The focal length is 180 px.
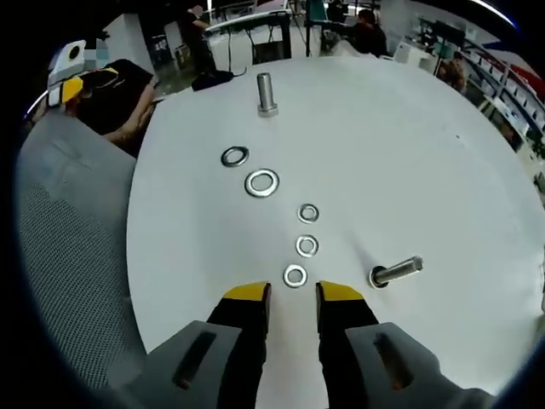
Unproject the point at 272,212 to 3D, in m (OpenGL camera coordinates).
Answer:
(-0.011, -0.008, -0.169)

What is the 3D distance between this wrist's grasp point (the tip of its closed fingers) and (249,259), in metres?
0.046

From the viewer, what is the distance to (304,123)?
237mm

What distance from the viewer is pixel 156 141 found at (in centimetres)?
26.0

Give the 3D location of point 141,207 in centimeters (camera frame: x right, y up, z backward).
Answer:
(-18.9, -0.5, -18.4)

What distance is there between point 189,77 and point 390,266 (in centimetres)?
402.9

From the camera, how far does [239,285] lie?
0.136 m

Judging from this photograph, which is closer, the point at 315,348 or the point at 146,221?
the point at 315,348

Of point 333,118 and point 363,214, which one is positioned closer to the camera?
point 363,214

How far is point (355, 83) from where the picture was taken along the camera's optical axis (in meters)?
0.323

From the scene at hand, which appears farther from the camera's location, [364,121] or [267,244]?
[364,121]

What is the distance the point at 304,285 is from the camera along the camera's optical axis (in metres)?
0.134

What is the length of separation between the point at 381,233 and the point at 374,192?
0.148 feet

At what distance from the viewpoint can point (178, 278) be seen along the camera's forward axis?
13.9 cm

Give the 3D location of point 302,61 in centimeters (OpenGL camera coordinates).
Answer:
(5.7, 43.0, -41.9)

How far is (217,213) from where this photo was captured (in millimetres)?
172

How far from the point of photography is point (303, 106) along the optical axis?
265 millimetres

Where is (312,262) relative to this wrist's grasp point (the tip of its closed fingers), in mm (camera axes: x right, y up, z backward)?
(13, 6, -16)

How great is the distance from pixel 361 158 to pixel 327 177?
0.186 feet

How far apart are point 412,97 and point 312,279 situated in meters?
0.474

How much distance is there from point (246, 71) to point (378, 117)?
1.242ft

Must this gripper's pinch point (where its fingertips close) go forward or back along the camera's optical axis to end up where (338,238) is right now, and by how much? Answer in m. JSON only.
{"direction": "forward", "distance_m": 0.025}

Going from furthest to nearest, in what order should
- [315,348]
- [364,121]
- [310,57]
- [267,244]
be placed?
[310,57], [364,121], [267,244], [315,348]

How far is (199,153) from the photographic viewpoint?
22.2cm

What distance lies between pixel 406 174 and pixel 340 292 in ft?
0.572

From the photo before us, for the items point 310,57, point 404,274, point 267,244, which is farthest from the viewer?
point 310,57

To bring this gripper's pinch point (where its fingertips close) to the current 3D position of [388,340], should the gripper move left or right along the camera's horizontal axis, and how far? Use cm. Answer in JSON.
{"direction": "right", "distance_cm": 3.0}
